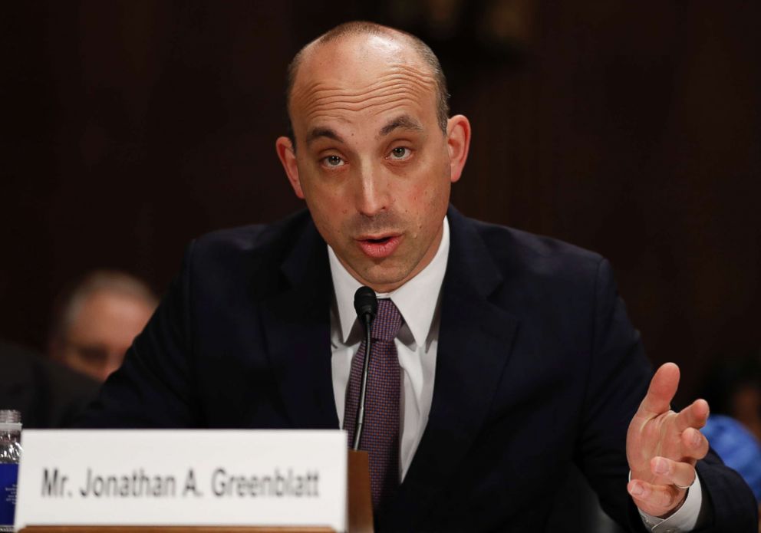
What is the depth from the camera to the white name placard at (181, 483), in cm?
433.5
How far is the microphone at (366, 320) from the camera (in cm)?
456.8
